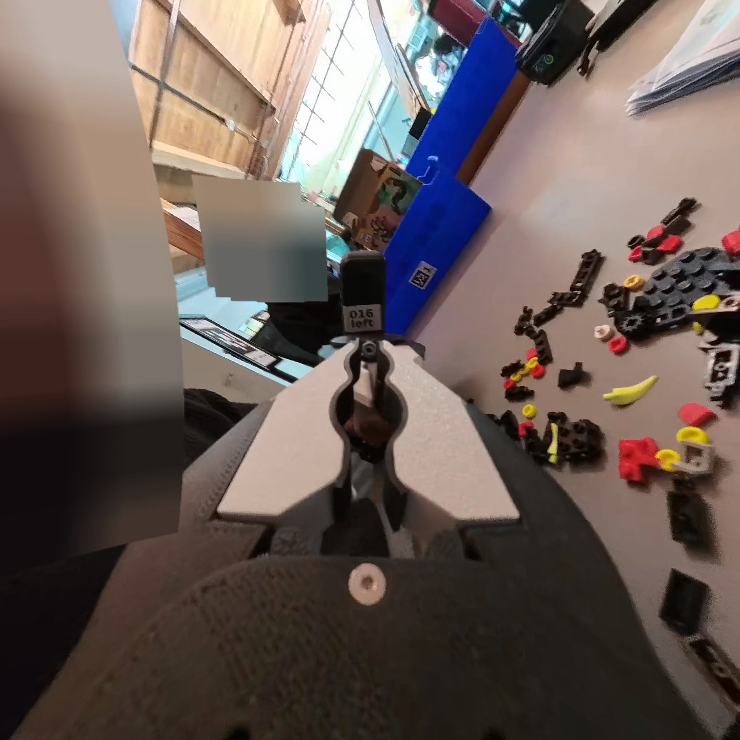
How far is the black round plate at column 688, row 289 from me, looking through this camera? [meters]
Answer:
0.138 m.
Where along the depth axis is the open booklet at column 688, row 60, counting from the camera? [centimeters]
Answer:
19.2 cm.
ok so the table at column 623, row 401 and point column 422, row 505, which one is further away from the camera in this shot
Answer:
The table at column 623, row 401.
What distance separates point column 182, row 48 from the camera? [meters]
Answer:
3.278 m.
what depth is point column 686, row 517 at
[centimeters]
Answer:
10.3 cm.
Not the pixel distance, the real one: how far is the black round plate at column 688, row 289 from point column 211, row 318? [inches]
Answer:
198.2 in.
